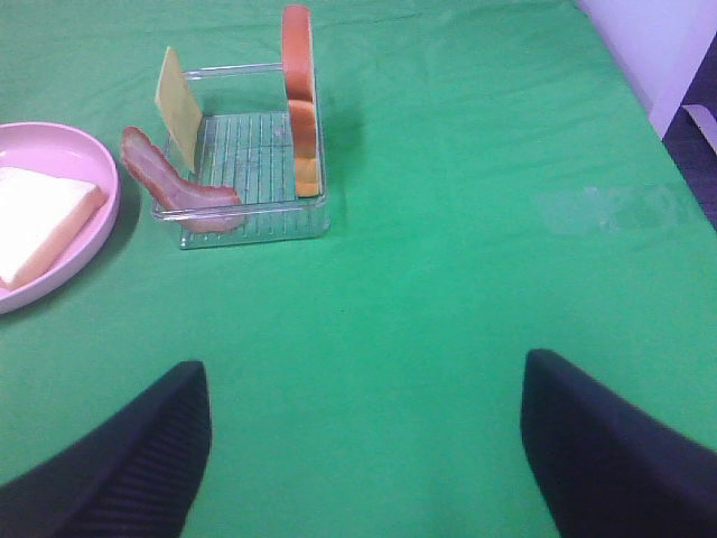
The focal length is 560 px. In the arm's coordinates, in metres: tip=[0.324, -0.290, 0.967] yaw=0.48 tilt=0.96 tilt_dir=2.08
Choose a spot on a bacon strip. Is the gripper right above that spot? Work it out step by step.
Bacon strip: at (168, 179)
Where the gripper would land: below the image
Offset right in the image: about -0.152 m
Offset up in the image: about 0.253 m
Image right, in the arm's axes = (cos(yaw), sin(yaw)) = (cos(0.48), sin(0.48)) = (0.887, 0.462)
Image up, in the arm's axes = (-sin(yaw), cos(yaw)) = (-0.462, 0.887)
Move = offset right * image right + offset up * image up = -0.152 * (0.887, 0.462) + 0.253 * (-0.462, 0.887) = (-0.252, 0.154) m
Target = tip + move = (0.324, -0.290) + (-0.252, 0.154) = (0.072, -0.136) m
Distance to move = sqrt((-0.252)^2 + 0.154^2) = 0.295 m
Lined up (within 0.02 m)? 0.295 >= 0.02, so no
